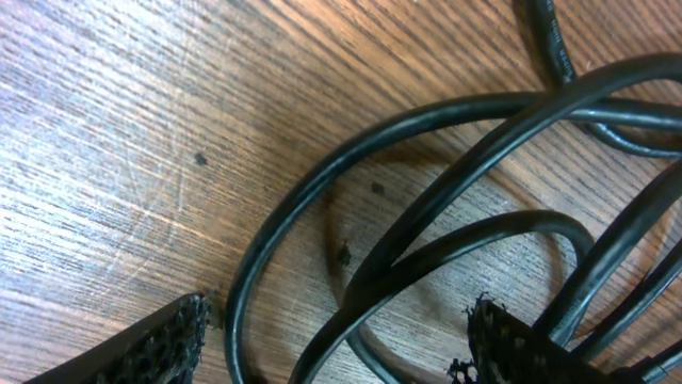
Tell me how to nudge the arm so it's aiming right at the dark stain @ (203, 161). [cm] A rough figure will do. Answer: Left by 3 centimetres, up by 4 centimetres
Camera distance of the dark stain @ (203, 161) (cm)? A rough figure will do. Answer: Approximately 9 centimetres
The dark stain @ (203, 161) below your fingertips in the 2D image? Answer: No
